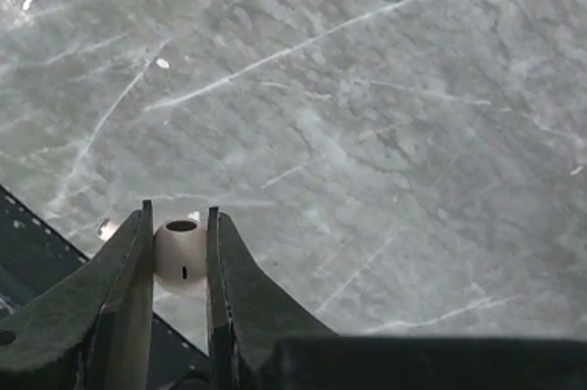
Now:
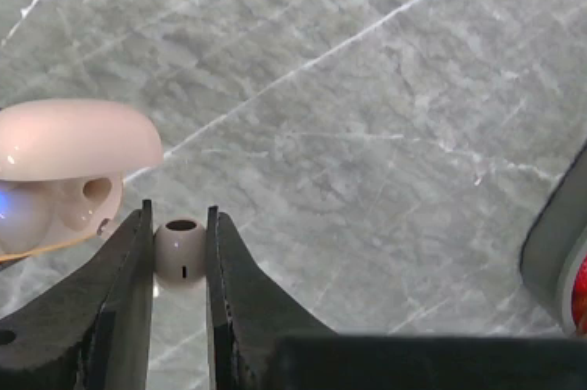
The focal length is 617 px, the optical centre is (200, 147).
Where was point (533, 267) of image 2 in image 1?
out of view
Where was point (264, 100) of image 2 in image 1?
[334, 40]
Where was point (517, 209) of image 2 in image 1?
out of view
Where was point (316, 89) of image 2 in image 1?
[393, 36]
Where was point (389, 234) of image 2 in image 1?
[458, 209]
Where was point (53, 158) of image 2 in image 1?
moved
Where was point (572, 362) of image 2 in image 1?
on the gripper
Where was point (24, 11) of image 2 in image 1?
out of view
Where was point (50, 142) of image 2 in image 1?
moved
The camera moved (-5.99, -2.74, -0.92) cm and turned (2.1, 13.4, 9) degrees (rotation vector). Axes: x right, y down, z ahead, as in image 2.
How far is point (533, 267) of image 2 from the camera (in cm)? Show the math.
In image 1: out of view, so can't triangulate
Depth ≈ 48.5 cm
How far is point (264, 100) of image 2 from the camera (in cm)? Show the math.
In image 1: (334, 40)
Lens distortion: small
Corrected for the turn = (334, 40) rotated by (-2.1, -13.4, -9) degrees = (172, 57)
Parallax in x = 172 - 264 = -92 px
Pixels from centre = 172 - 200 = -28 px
Depth = (focal length · move right - pixels from centre · move ahead) / parallax = (617 · (-5.99) - (-28) · (-0.92)) / (-92) = (-3695.83 - 25.76) / (-92) = -3721.59 / (-92) = 40.5 cm
